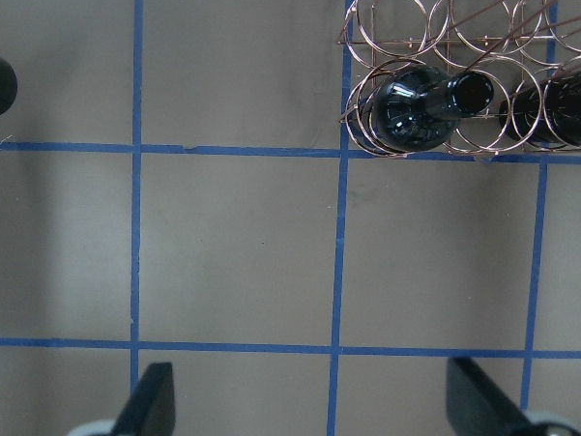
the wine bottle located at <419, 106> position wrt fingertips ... right 97 mm; up 115 mm; forward 189 mm
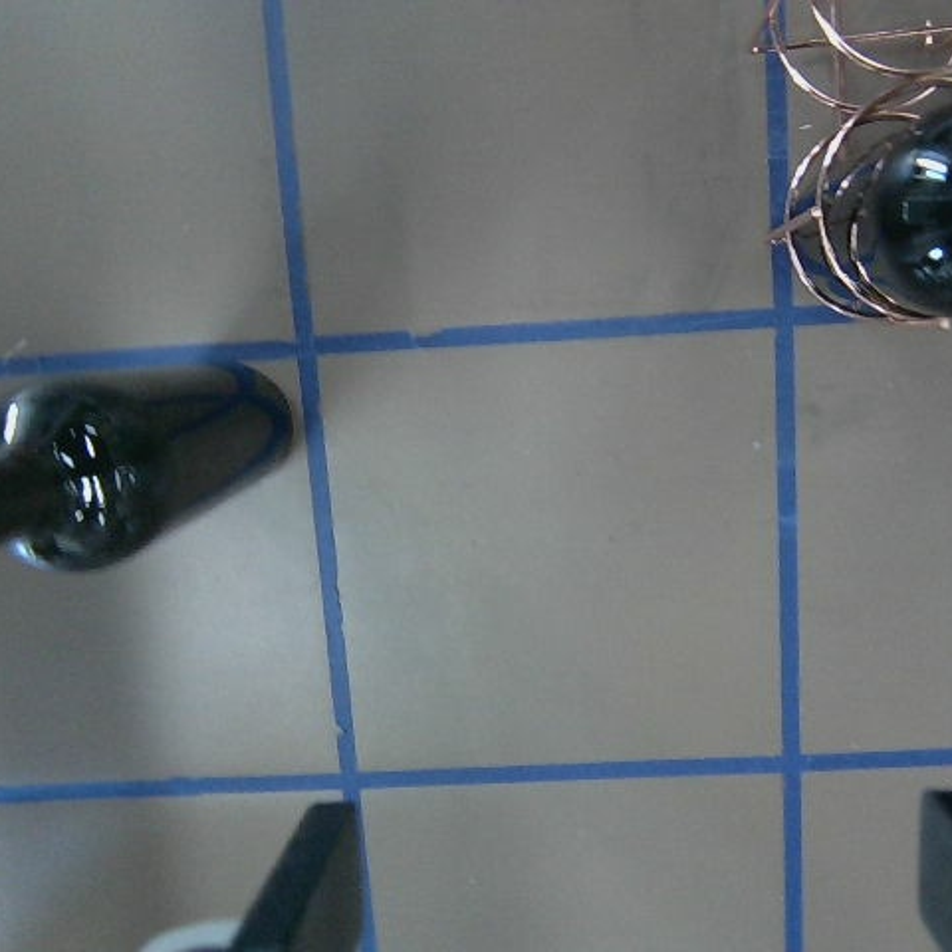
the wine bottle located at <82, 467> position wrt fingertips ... left 179 mm; up 47 mm; forward 161 mm
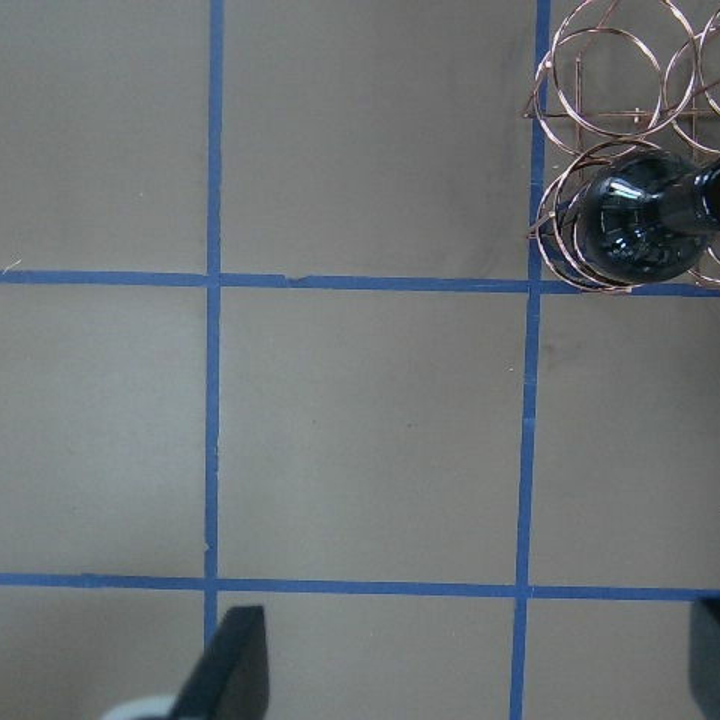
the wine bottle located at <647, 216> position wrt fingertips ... right 100 mm; up 112 mm; forward 196 mm
